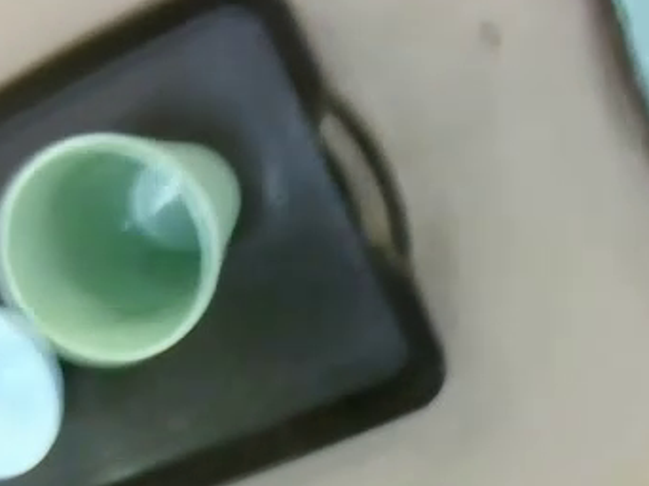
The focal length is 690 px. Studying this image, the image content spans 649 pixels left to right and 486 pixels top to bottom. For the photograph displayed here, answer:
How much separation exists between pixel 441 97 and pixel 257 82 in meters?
0.11

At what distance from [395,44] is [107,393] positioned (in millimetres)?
278

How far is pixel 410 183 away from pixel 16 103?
24.0 centimetres

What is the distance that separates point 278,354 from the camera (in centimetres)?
42.2

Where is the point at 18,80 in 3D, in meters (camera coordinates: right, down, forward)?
(-0.178, -0.098, 0.370)

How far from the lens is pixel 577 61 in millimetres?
409

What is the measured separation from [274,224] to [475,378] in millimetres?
168

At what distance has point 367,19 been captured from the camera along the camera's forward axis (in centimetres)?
39.2

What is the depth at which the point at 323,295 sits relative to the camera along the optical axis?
1.372ft

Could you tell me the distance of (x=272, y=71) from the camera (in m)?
0.39

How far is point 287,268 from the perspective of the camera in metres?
0.41

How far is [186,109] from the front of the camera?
38.5 centimetres

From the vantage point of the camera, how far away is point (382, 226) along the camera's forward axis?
1.362 ft

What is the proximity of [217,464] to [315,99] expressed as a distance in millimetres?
235

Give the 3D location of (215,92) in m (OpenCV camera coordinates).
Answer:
(-0.062, -0.087, 0.386)

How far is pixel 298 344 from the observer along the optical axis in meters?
0.42

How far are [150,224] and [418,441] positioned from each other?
22.9 cm

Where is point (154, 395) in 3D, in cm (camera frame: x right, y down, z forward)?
(-10.8, 9.5, 41.8)
